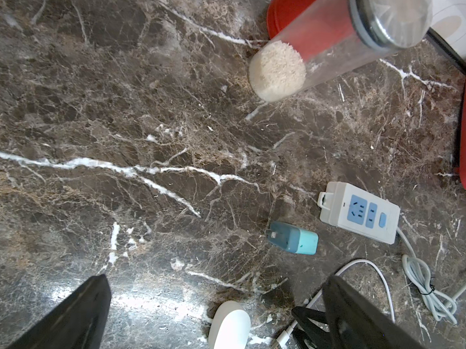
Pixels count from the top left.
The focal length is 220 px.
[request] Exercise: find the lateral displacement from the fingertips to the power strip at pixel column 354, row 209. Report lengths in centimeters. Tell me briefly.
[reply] Approximately 19.7 cm right.
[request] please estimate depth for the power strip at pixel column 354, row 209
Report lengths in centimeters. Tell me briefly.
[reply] 30.6 cm from the camera.
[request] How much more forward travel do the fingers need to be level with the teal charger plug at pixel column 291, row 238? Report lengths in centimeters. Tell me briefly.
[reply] 12.8 cm more.
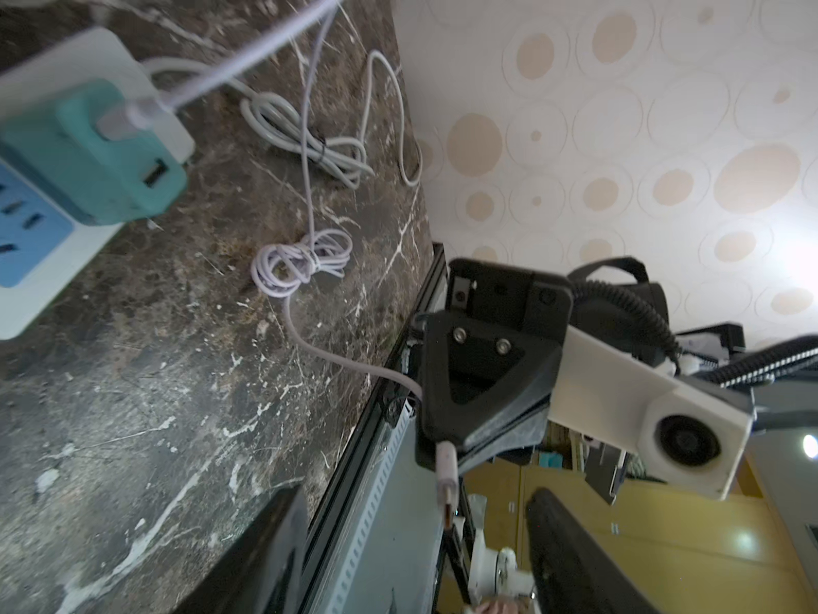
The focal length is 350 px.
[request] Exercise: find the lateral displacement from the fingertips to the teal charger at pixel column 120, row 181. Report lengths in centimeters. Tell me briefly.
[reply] Approximately 10.6 cm left.
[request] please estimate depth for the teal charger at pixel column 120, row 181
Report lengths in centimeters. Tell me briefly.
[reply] 12.5 cm from the camera.
